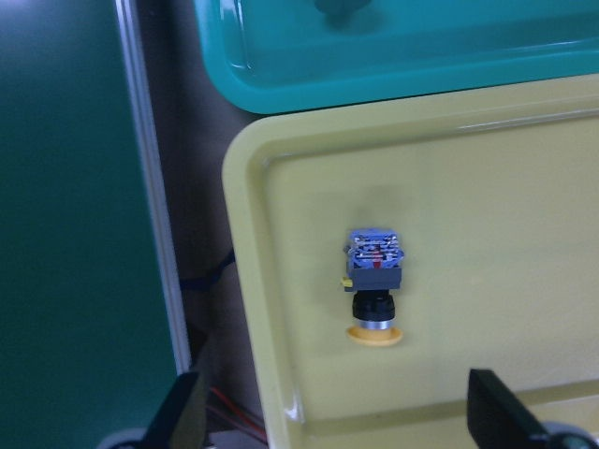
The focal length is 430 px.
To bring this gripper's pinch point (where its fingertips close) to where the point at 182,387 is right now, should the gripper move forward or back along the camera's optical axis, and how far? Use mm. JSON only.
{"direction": "back", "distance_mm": 28}

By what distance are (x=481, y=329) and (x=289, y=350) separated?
0.141 metres

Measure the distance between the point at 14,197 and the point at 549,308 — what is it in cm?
35.1

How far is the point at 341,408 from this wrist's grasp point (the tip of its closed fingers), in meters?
0.184

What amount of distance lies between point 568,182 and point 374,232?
142mm

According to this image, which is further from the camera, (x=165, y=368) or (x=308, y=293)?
(x=308, y=293)

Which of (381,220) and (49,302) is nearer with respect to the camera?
(49,302)

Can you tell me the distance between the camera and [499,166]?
0.297 metres

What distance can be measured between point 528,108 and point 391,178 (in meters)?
0.093

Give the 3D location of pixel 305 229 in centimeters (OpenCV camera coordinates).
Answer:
(0.0, 0.6, 30.1)

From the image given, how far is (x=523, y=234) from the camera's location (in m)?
0.305

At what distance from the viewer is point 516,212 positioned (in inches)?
11.91

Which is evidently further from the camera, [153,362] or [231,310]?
[231,310]

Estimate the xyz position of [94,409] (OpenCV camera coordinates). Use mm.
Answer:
(-120, 107, 245)

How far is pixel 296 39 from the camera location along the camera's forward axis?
28.1 cm

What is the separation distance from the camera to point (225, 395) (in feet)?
1.055

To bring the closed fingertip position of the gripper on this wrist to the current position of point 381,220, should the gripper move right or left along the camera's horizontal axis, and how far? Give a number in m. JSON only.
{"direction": "right", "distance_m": 0.042}

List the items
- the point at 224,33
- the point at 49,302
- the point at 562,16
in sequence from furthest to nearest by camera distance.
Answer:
the point at 562,16, the point at 224,33, the point at 49,302

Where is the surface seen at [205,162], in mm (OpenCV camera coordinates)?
(-68, -40, 294)

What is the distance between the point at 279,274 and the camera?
0.997 feet

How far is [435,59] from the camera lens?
0.284m

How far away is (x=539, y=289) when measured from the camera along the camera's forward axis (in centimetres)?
31.3

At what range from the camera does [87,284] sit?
23.3cm

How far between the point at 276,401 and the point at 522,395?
187 mm

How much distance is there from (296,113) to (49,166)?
13.7 cm

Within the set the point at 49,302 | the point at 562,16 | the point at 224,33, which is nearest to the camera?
the point at 49,302

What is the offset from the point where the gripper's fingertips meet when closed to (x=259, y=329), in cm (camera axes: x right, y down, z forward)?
(-4.1, 1.1, 12.5)
